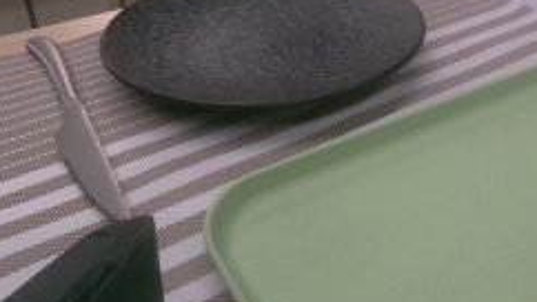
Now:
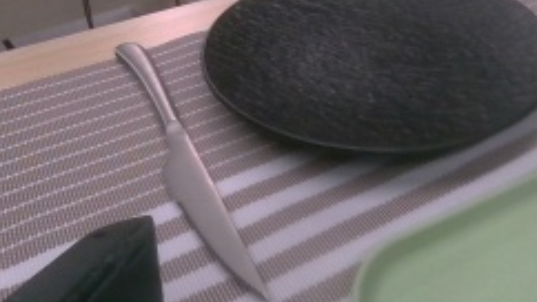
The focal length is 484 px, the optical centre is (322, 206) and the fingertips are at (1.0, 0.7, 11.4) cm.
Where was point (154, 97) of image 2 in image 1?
[57, 79]
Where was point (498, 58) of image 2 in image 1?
[375, 37]
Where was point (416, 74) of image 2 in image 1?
[303, 53]
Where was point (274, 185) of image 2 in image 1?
[159, 146]
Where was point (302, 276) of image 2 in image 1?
[171, 213]
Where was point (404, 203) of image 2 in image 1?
[277, 154]
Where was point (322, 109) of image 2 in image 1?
[209, 81]
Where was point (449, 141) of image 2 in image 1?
[314, 96]
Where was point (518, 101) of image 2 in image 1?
[385, 65]
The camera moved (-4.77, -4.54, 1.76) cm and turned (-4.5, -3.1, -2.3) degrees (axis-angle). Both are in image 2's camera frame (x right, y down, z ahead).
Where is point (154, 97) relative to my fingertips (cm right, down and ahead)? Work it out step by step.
Same point in image 1: (57, 79)
Lens distortion: small
Corrected for the turn = (57, 79) rotated by (4.5, 3.1, 2.3) degrees = (90, 31)
Parallax in y = 31 − 97 = -66 px
Pixels from centre = 31 − 206 = -175 px
Depth = (focal length × move down − pixels from centre × move ahead) ÷ parallax = (484 × (-4.54) − (-175) × 1.76) ÷ (-66) = (-2197.36 − (-308)) ÷ (-66) = -1889.36 ÷ (-66) = 28.6 cm
Right of the camera = (x − centre x) × depth ÷ focal length = (154 − 322) × 28.6 ÷ 484 = -9.9 cm
Down from the camera = (y − centre y) × depth ÷ focal length = (97 − 206) × 28.6 ÷ 484 = -6.4 cm
From the fingertips = (right, down, depth) − fingertips = (-9.9, -6.4, 28.6) − (1.0, 0.7, 11.4) = (-10.9, -7.1, 17.2) cm
Would closing now pinch that exact spot? no
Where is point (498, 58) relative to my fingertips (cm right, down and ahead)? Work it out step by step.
Same point in image 1: (375, 37)
Lens distortion: small
Corrected for the turn = (375, 37) rotated by (4.5, 3.1, 2.3) degrees = (412, -6)
Parallax in x = 412 − 498 = -86 px
Pixels from centre = 412 − 322 = 90 px
Depth = (focal length × move right − pixels from centre × move ahead) ÷ parallax = (484 × (-4.77) − 90 × 1.76) ÷ (-86) = (-2308.68 − 158.4) ÷ (-86) = -2467.08 ÷ (-86) = 28.7 cm
Right of the camera = (x − centre x) × depth ÷ focal length = (498 − 322) × 28.7 ÷ 484 = 10.4 cm
Down from the camera = (y − centre y) × depth ÷ focal length = (58 − 206) × 28.7 ÷ 484 = -8.8 cm
From the fingertips = (right, down, depth) − fingertips = (10.4, -8.8, 28.7) − (1.0, 0.7, 11.4) = (9.4, -9.5, 17.3) cm
Would closing now pinch that exact spot? no
